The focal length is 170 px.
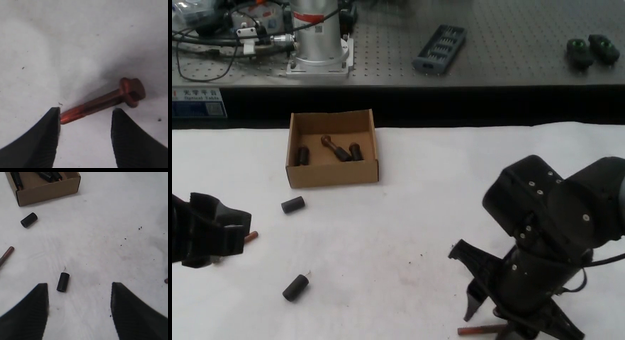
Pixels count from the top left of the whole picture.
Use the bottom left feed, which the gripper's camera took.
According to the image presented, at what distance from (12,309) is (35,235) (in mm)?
294

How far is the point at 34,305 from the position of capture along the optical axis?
8.8 centimetres

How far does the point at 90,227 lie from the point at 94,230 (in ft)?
0.042

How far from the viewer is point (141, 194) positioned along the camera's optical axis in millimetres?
473

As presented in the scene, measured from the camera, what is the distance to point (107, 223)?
41.1 cm

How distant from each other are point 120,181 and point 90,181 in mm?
87

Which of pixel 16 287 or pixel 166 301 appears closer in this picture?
pixel 16 287

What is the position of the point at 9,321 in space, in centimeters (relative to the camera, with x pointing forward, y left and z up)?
(7.3, 3.1, -2.7)

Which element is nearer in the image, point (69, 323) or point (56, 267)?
point (69, 323)

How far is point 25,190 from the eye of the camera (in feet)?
1.126

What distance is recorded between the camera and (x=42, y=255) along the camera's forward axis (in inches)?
13.65

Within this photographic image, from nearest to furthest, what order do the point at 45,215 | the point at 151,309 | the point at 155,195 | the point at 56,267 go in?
the point at 151,309 < the point at 56,267 < the point at 45,215 < the point at 155,195

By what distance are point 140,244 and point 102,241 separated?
91 millimetres

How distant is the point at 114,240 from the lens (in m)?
0.396

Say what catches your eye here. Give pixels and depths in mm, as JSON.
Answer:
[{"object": "cardboard box", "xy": [47, 189], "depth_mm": 372}, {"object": "black sleeve", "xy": [63, 282], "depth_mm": 319}]

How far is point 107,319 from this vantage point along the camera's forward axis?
12.73 inches

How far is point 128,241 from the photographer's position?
0.402 meters

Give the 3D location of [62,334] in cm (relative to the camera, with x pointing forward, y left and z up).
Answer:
(29.8, 3.6, -13.2)
